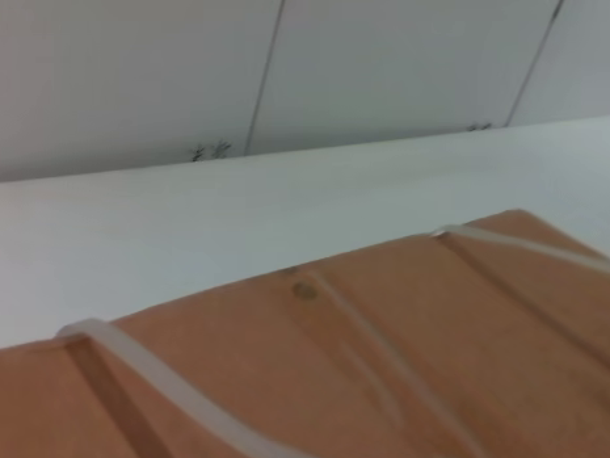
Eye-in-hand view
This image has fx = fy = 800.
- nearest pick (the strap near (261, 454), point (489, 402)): The strap near (261, 454)
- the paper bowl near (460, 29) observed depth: Not found
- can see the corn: No
